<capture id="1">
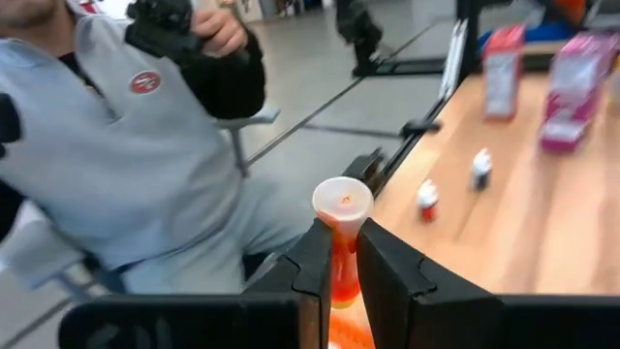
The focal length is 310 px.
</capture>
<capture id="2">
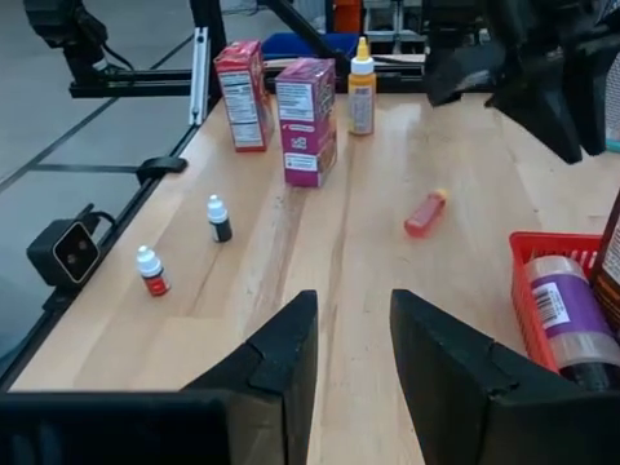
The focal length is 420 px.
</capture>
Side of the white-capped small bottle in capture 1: right.
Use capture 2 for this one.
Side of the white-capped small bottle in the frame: left.
